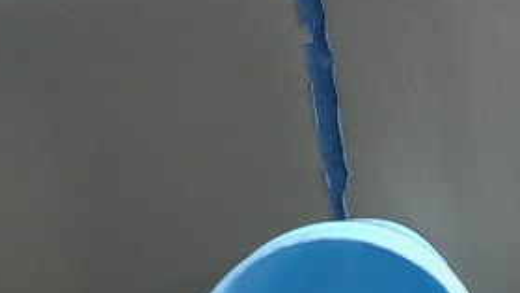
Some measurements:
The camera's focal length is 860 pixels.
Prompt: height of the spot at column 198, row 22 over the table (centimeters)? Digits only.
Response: 0.0

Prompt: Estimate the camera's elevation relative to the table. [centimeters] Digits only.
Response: 31.0

